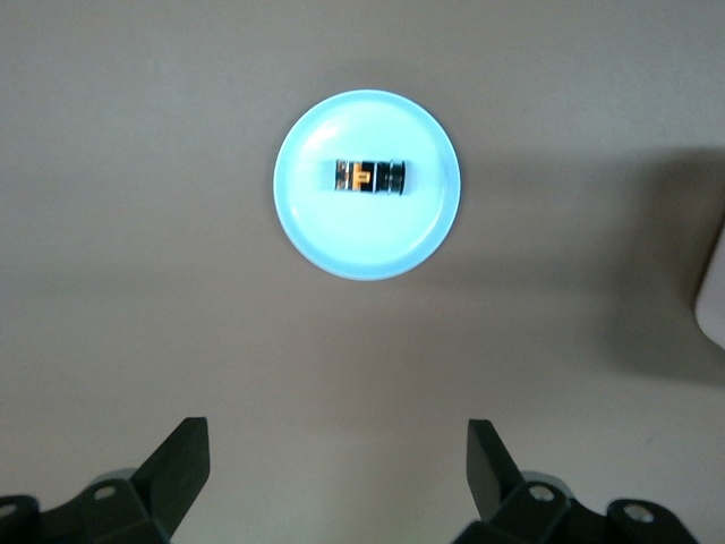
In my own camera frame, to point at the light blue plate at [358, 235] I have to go up.
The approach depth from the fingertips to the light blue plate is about 0.309 m.
